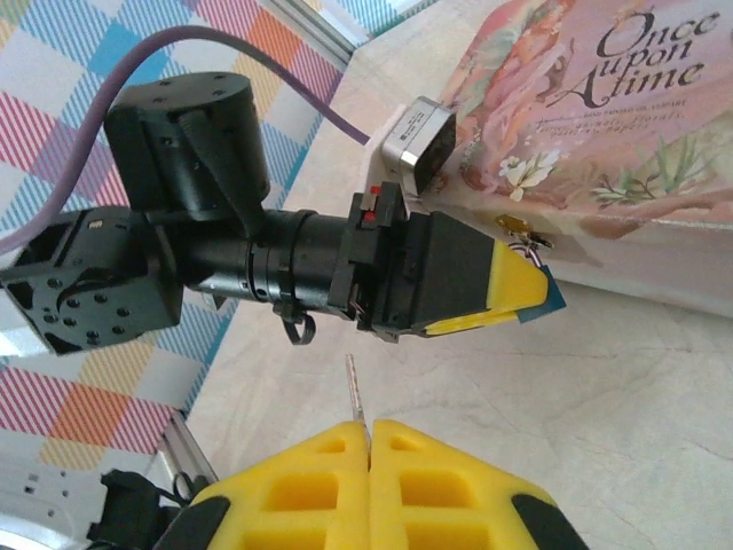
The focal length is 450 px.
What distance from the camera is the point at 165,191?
0.219m

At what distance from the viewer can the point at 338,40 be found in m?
0.844

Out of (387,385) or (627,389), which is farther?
(387,385)

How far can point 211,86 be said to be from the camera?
211 millimetres

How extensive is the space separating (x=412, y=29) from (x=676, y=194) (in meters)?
0.582

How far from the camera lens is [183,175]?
210 millimetres

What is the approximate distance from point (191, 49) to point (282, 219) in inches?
25.06

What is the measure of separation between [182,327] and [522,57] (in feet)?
2.198

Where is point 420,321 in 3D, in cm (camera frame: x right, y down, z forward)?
(2.9, 2.1, 21.6)

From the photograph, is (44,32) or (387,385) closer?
(387,385)

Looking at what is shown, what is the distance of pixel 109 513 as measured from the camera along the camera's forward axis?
411 mm

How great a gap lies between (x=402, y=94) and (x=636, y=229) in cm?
46.5

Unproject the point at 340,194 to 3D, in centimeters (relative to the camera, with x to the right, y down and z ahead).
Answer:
(-2.8, -11.2, 61.4)

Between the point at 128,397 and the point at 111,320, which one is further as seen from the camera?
the point at 128,397

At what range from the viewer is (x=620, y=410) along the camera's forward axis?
0.243m

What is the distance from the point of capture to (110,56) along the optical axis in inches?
26.40

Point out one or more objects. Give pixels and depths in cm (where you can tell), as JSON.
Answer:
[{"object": "tiny blue-teal padlock", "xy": [553, 301], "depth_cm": 23.0}, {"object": "thin silvery key", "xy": [354, 390]}]

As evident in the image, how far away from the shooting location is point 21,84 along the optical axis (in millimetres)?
615
